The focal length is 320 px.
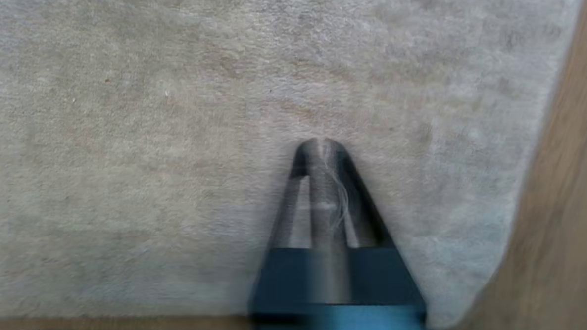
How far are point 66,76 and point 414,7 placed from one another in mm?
404

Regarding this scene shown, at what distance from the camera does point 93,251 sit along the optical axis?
380 millimetres

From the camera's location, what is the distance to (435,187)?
0.457m

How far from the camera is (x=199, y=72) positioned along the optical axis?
36.0cm

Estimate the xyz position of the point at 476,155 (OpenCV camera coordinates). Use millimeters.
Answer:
(262, -14, 459)

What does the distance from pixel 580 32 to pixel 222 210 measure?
55.4 cm

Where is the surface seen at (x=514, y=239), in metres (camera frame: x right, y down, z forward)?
(0.360, 0.122, 0.522)

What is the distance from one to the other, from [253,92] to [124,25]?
0.150 metres

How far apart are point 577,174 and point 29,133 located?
762 millimetres

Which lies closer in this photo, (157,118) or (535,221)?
(157,118)

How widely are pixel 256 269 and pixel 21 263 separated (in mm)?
271

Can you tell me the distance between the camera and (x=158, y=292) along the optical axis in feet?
1.337

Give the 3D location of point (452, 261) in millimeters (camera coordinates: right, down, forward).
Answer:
(233, 142, 471)

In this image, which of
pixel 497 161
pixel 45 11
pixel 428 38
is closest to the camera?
pixel 45 11

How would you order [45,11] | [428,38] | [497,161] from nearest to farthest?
[45,11] < [428,38] < [497,161]

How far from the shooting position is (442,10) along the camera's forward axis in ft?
1.320

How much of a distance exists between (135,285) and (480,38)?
0.546 metres

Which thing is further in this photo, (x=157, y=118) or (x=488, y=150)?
(x=488, y=150)

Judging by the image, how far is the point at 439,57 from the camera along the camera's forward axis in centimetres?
41.7

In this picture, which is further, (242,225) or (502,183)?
(502,183)

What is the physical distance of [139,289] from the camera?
0.401 m

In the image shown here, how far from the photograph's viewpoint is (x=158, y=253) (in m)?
0.396

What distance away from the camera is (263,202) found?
40.8cm
